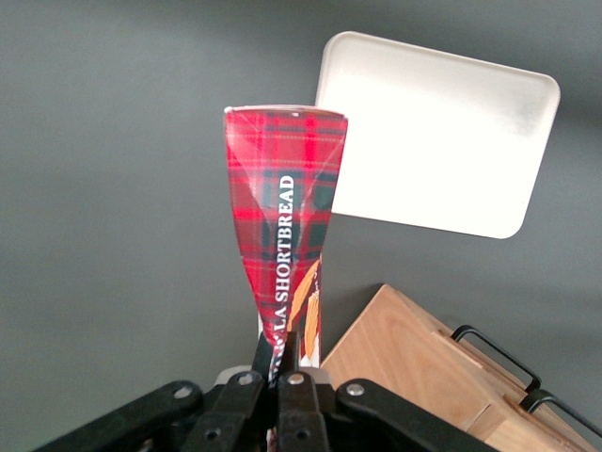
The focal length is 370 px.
### Which is more close to camera, the surface at [418, 436] or the surface at [204, 56]?
The surface at [418, 436] is closer.

### Of the surface at [157, 355] and the surface at [271, 315], which one is farther from the camera?
Looks like the surface at [157, 355].

### Please estimate how far the surface at [14, 257] lies from the surface at [271, 315].
Around 24.7 in, point to point.

### What depth does the camera see the surface at [487, 329] at?
The surface at [487, 329] sits about 25.7 in away.

